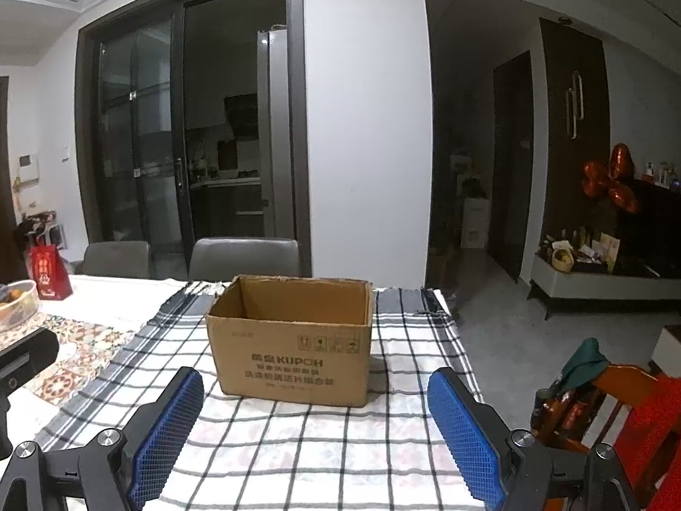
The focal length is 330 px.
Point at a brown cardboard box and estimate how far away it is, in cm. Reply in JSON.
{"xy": [285, 339], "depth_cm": 42.9}
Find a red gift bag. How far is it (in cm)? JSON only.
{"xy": [46, 262], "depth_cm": 80.2}
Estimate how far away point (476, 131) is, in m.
3.166
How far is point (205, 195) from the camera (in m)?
3.626
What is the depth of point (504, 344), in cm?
176.3
